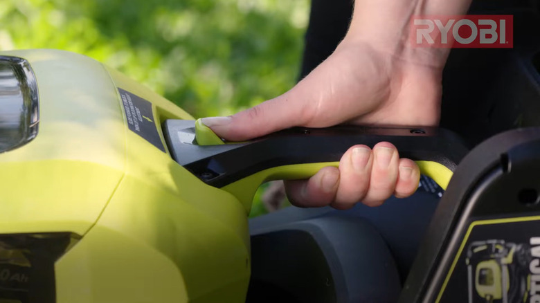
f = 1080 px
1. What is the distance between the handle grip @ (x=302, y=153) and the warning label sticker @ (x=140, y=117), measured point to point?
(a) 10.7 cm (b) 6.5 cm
a
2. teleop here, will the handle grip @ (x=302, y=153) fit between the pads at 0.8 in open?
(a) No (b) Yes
a
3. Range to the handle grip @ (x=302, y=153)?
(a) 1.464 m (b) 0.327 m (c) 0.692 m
c
